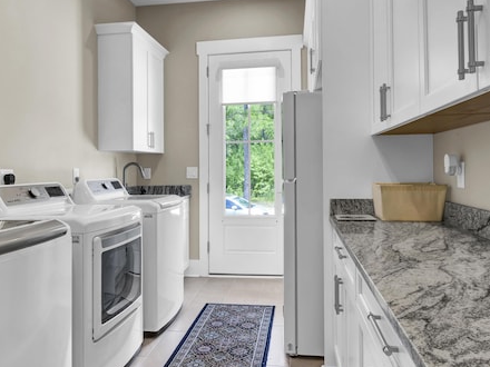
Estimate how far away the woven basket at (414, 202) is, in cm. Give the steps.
Opposite edges: (372, 201), (445, 201)
True span ~ 36.3 cm
Span in the image = 445 - 372 = 73 px
Focal length ~ 390 px
Depth = focal length * true span / span in the image = 390 * 36.3 / 73 = 193.9 cm
